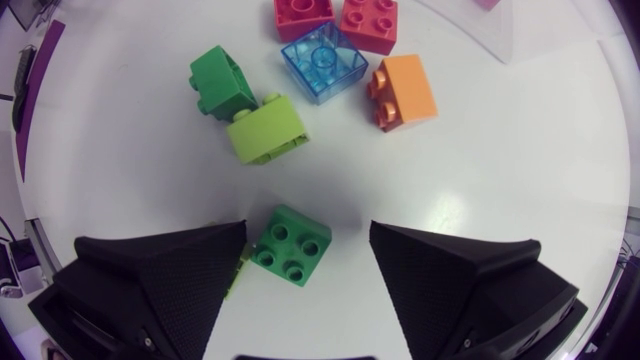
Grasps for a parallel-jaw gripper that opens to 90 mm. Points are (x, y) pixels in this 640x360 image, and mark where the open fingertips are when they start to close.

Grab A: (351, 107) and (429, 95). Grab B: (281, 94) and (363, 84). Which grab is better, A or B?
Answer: A

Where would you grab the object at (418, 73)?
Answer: [[376, 52], [413, 153]]

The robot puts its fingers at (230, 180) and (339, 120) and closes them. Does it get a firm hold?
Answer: Yes

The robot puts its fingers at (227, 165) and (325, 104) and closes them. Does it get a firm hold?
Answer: Yes

